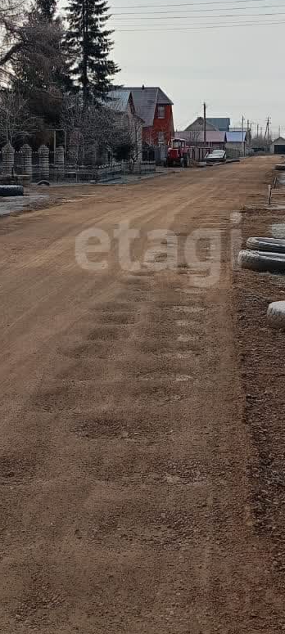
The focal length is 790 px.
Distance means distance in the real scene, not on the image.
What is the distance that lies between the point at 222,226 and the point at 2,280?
8.88 m

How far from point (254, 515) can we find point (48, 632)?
1334 mm

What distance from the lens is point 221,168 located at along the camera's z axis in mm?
67240

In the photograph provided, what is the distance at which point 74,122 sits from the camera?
50079 mm

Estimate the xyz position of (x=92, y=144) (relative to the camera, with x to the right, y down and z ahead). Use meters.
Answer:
(-3.10, -10.83, 48.45)

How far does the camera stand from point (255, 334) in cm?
776

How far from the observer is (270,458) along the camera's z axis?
4.80 meters

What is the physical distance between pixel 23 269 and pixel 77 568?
28.0 ft

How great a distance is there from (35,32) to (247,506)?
157 feet

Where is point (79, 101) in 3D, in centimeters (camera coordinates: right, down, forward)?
(-434, -1478, 5268)

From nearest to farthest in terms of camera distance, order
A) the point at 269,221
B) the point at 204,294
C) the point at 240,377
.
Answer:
the point at 240,377 → the point at 204,294 → the point at 269,221

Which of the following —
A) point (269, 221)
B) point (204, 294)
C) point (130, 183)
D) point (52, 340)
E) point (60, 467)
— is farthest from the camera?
point (130, 183)

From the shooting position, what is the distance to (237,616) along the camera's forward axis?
3250 mm

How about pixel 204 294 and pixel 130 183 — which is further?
pixel 130 183

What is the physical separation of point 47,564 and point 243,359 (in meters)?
3.58

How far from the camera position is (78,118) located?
50.0 meters

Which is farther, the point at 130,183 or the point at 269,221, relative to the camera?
the point at 130,183

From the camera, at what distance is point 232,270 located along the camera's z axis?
11791 mm

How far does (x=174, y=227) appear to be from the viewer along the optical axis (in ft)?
60.1

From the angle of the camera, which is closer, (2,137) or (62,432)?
(62,432)

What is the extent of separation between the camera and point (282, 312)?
7976mm

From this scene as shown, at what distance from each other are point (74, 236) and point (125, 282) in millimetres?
5757

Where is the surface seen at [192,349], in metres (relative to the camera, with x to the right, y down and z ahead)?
(0.46, 0.29, 7.26)
